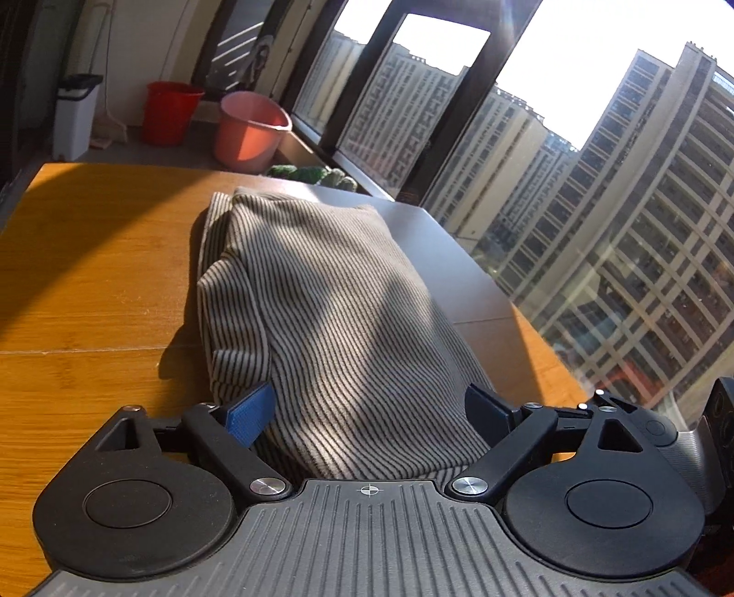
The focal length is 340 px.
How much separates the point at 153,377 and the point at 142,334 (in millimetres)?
35

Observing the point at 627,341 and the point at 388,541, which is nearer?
the point at 388,541

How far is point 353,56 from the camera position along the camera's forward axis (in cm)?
152.1

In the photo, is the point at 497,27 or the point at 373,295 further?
the point at 497,27

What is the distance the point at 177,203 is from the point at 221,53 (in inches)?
78.57

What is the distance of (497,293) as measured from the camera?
1.526 feet

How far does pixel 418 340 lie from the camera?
9.65 inches

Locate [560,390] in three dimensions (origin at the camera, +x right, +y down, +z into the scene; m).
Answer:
(0.226, 0.100, 0.346)

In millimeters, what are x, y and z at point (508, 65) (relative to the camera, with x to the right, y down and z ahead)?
(513, -873, 942)

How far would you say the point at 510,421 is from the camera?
0.106 meters

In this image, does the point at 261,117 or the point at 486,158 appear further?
the point at 261,117

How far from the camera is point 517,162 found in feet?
3.307

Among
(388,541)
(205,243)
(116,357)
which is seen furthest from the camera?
(205,243)

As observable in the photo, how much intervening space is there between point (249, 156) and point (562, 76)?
1.478 m

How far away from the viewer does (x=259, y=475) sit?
0.213 ft

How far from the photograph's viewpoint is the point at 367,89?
1475 millimetres

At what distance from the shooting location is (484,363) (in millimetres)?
316

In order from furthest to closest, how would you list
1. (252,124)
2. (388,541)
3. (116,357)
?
(252,124) → (116,357) → (388,541)

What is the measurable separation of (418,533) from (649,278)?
1065 mm

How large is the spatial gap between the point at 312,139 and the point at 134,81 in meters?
1.148

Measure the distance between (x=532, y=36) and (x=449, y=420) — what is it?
1327mm

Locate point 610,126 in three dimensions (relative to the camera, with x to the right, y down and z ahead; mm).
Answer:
(744, -544, 737)

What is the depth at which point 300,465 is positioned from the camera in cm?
14.3
